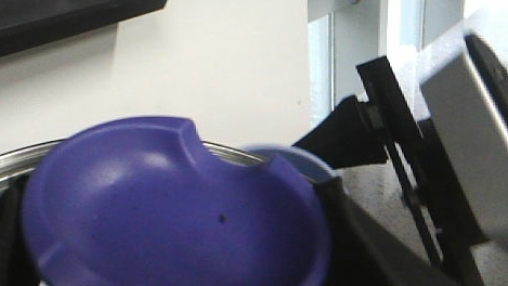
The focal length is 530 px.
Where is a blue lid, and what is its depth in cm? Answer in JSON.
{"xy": [172, 244], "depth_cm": 11.4}
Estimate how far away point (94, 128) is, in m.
0.130
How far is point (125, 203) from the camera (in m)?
0.121
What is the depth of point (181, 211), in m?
0.121
